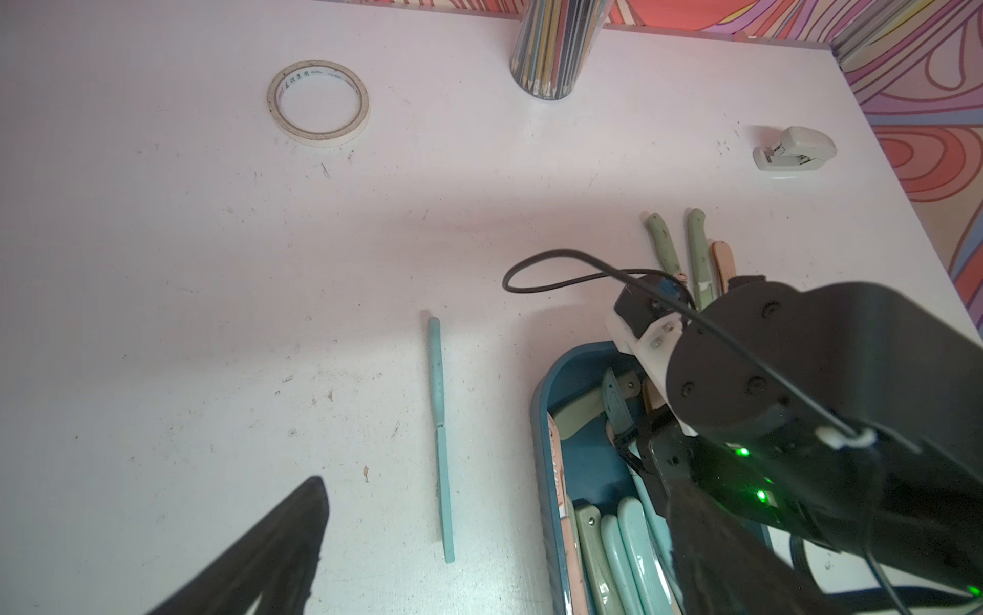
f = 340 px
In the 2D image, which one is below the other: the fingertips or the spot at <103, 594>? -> the spot at <103, 594>
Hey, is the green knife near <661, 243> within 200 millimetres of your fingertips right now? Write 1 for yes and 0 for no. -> 0
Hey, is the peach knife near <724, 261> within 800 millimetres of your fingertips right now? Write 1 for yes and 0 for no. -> 1
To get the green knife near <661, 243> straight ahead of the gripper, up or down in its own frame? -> down
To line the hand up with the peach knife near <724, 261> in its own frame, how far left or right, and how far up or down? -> right by 258 millimetres, down by 47 millimetres
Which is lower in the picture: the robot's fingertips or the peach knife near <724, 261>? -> the robot's fingertips
